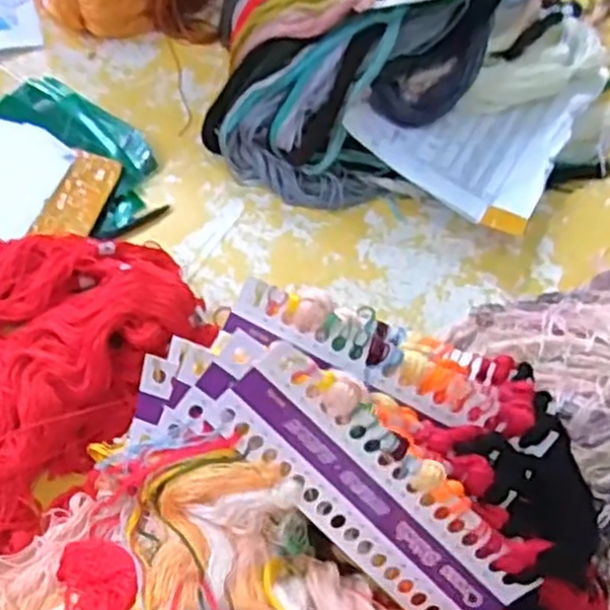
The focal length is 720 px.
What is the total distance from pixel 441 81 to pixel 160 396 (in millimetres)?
468

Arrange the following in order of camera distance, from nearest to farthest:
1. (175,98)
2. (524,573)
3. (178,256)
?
(524,573) < (178,256) < (175,98)

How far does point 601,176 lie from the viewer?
87.0cm

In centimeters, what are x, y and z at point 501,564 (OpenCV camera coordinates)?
(13.3, 17.7, 49.5)

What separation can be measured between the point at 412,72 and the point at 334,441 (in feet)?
1.477

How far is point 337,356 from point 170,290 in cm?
17.8

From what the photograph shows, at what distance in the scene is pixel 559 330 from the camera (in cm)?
70.0

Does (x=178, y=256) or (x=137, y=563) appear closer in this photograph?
(x=137, y=563)

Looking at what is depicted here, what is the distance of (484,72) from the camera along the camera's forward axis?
834mm

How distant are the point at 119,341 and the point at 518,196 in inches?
17.29

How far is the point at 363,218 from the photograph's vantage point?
2.641ft

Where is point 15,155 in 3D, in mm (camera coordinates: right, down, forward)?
(-321, -164, 797)

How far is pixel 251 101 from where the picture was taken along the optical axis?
2.572ft

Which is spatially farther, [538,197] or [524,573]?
[538,197]

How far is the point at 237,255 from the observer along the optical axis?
762 mm

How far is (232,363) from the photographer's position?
19.11 inches

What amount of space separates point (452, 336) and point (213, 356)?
302mm

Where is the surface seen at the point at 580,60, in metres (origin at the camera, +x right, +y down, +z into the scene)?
(0.285, -0.251, 0.867)

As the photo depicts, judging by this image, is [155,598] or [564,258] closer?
[155,598]

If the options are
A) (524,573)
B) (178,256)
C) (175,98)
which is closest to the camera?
(524,573)

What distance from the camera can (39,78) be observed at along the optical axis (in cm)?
87.7

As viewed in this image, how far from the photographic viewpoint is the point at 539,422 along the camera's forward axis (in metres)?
0.537

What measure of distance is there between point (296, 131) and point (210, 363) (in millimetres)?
359
